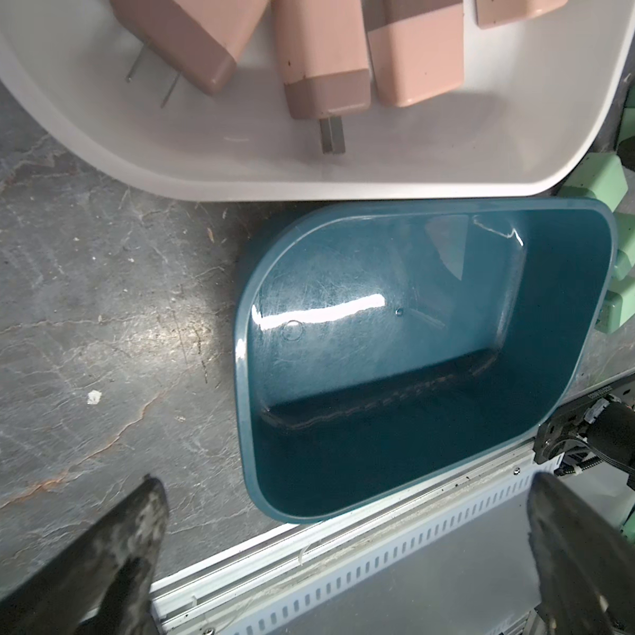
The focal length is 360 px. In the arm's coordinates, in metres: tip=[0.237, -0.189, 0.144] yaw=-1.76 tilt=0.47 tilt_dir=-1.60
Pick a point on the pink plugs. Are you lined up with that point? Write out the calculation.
Pink plugs: at (319, 55)
Going straight down, the gripper lands at: (239, 319)
Error right in the picture ≈ 0.036 m
Error up in the picture ≈ 0.116 m
Picture right, in the arm's axes = (cos(yaw), sin(yaw)) = (cos(-1.76), sin(-1.76)) = (-0.188, -0.982)
Picture up, in the arm's axes = (-sin(yaw), cos(yaw)) = (0.982, -0.188)
Move = error right × picture right + error up × picture up = 0.036 × (-0.188, -0.982) + 0.116 × (0.982, -0.188) = (0.107, -0.057) m
Target = tip + move = (0.237, -0.189) + (0.107, -0.057) = (0.344, -0.246) m
Length of the move = √(0.107² + (-0.057)²) = 0.121 m
Lined up (within 0.02 m)? 0.121 ≥ 0.02, so no
